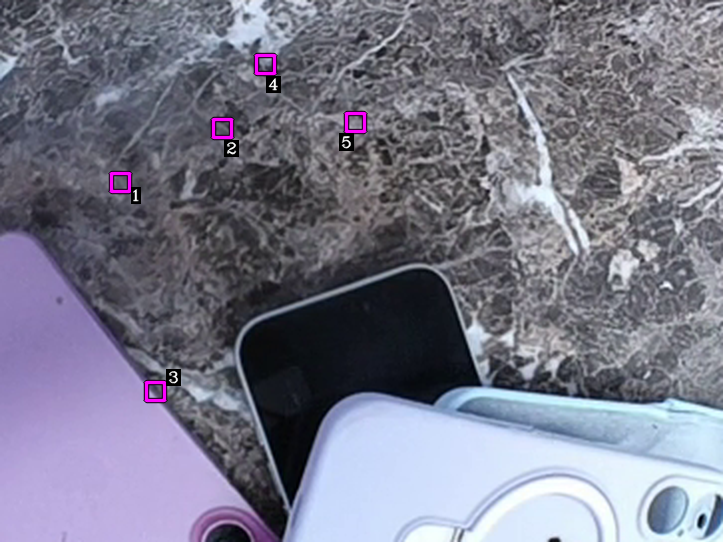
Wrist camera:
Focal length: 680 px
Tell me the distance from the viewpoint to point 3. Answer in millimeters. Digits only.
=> 193
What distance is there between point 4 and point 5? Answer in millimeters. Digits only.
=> 36
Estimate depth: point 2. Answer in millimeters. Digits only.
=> 214
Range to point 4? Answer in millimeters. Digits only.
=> 221
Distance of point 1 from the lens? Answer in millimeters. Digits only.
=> 204
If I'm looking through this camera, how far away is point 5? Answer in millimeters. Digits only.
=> 226
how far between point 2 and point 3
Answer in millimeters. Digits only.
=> 86
